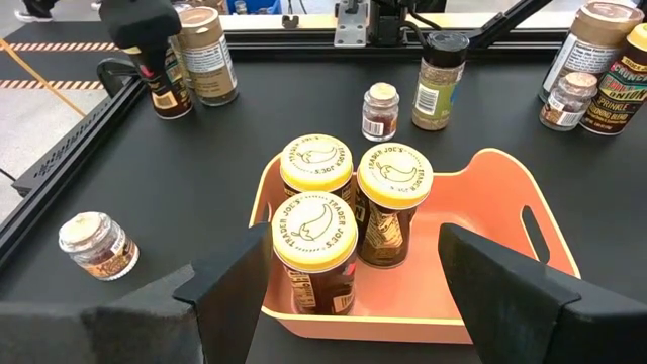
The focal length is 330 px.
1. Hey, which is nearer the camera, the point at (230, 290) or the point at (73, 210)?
the point at (230, 290)
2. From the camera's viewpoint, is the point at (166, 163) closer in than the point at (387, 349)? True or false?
false
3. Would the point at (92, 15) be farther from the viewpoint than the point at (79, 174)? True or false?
true
